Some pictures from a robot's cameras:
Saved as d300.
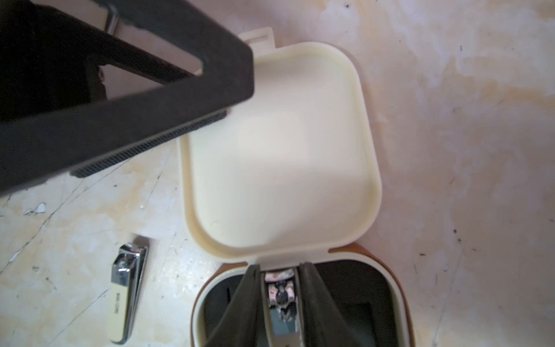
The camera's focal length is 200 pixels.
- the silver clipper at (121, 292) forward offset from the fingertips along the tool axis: 9 millimetres
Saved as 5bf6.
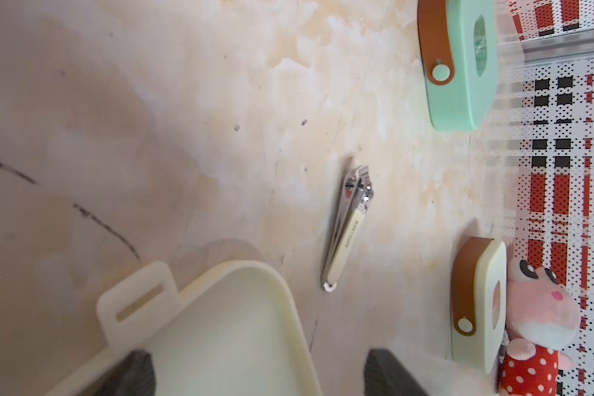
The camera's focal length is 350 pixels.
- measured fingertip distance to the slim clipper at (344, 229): 89 millimetres
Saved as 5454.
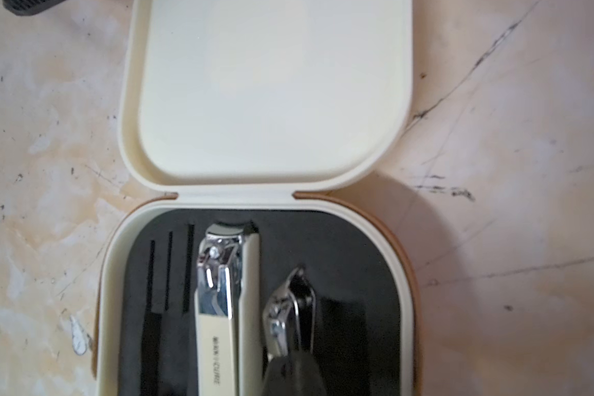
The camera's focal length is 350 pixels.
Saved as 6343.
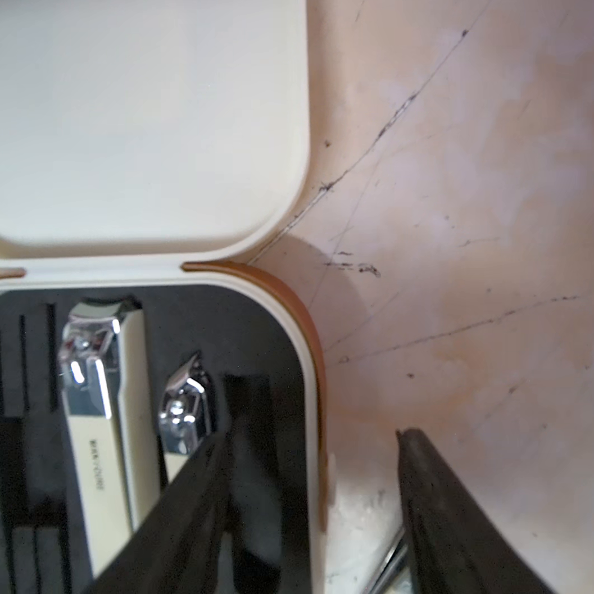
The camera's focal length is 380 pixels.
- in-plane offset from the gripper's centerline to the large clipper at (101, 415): left 51 millimetres, then up 12 millimetres
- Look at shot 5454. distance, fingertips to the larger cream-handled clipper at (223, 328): 24 millimetres
